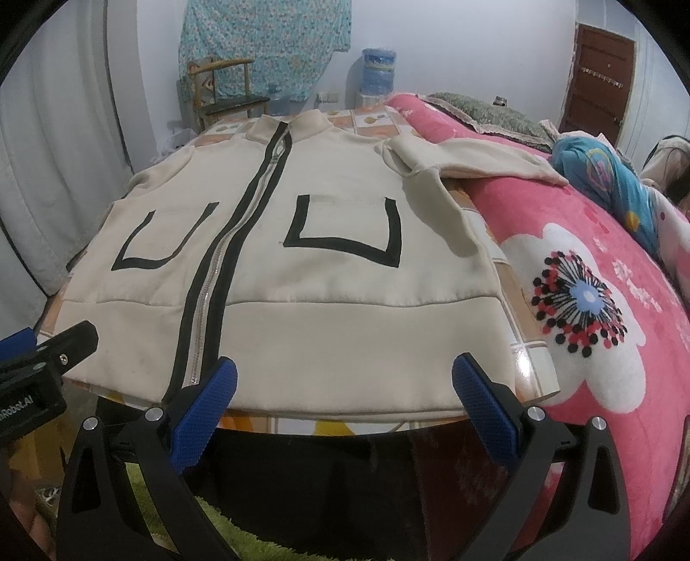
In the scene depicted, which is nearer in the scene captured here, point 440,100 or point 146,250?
point 146,250

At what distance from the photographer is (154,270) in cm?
22.6

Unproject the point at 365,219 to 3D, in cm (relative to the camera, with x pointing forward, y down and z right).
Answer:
(29.3, -7.3, 2.7)

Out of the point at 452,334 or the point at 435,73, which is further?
the point at 435,73

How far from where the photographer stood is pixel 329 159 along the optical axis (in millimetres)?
401

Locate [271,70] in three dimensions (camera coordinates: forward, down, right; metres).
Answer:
(1.510, -1.659, -0.544)

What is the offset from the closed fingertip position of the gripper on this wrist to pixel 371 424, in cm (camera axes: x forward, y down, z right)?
(3.6, 6.0, 1.9)

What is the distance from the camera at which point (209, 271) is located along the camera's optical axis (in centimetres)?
22.5

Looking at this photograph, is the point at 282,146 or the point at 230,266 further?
the point at 282,146

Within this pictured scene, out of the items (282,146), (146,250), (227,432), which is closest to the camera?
(227,432)

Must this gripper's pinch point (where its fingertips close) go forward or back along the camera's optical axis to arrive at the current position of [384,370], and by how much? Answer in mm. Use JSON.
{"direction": "forward", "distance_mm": 52}

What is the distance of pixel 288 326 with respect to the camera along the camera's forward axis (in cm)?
19.9

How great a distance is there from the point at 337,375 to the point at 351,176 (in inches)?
11.39

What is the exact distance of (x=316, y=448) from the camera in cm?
16.2

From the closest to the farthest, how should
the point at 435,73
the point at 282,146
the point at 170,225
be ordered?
1. the point at 170,225
2. the point at 282,146
3. the point at 435,73

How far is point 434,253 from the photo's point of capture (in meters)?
0.259

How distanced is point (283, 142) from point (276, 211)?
23.9cm

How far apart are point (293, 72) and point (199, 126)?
82.7 cm

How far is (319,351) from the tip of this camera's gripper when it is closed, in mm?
64

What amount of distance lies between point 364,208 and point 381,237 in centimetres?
5.9

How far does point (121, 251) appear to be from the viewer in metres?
0.252

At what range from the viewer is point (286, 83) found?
161.7cm

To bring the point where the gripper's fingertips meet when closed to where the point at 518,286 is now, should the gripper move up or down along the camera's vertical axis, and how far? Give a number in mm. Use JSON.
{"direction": "up", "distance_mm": 34}

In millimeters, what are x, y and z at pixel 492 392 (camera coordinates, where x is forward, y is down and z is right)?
(76, 37, 53)

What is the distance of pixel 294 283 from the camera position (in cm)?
22.1

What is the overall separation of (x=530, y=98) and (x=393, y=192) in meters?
2.752

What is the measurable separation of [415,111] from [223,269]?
2.236ft
